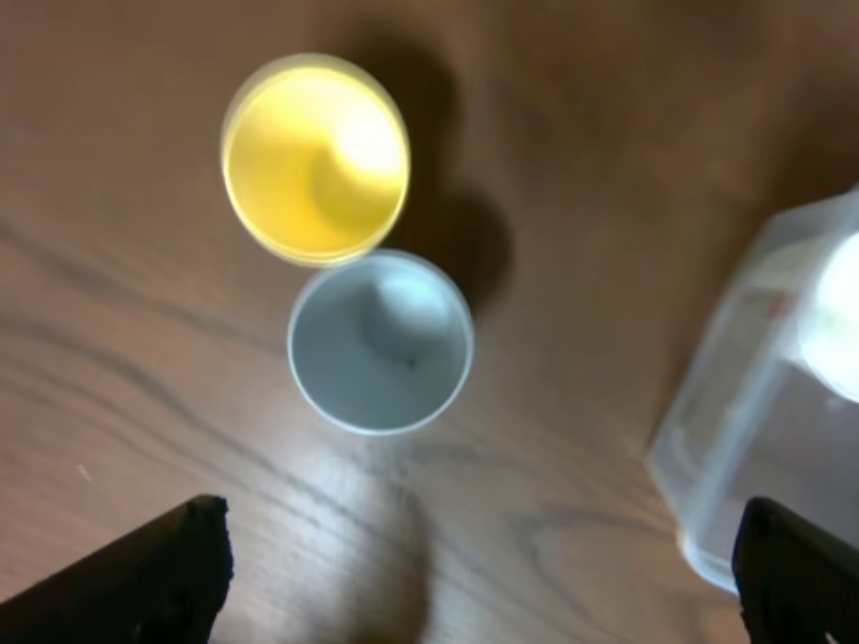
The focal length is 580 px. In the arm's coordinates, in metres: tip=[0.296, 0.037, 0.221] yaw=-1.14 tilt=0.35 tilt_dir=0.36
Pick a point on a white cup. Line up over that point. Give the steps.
White cup: pixel (382, 331)
Spot straight below the gripper: (464, 345)
Offset right in the picture: about -0.046 m
Offset up in the picture: about 0.003 m
Picture right, in the arm's axes = (cos(yaw), sin(yaw)) = (cos(-1.14), sin(-1.14)) = (0.418, -0.909)
Picture up, in the arm's axes = (-sin(yaw), cos(yaw)) = (0.909, 0.418)
Move = offset right * picture right + offset up * picture up = -0.046 * (0.418, -0.909) + 0.003 * (0.909, 0.418) = (-0.017, 0.043) m
Target = tip + move = (0.296, 0.037) + (-0.017, 0.043) = (0.279, 0.080) m
Length of the move = sqrt((-0.017)^2 + 0.043^2) = 0.046 m
Lined up before moving (within 0.02 m)? 0.046 >= 0.02, so no
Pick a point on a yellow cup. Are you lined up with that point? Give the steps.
Yellow cup: pixel (314, 136)
Spot straight below the gripper: (464, 345)
Offset right in the picture: about -0.077 m
Offset up in the picture: about 0.106 m
Picture right, in the arm's axes = (cos(yaw), sin(yaw)) = (cos(-1.14), sin(-1.14)) = (0.418, -0.909)
Picture up, in the arm's axes = (-sin(yaw), cos(yaw)) = (0.909, 0.418)
Move = offset right * picture right + offset up * picture up = -0.077 * (0.418, -0.909) + 0.106 * (0.909, 0.418) = (0.064, 0.114) m
Target = tip + move = (0.296, 0.037) + (0.064, 0.114) = (0.360, 0.151) m
Length of the move = sqrt(0.064^2 + 0.114^2) = 0.131 m
Lined up (within 0.02 m)? 0.131 >= 0.02, so no
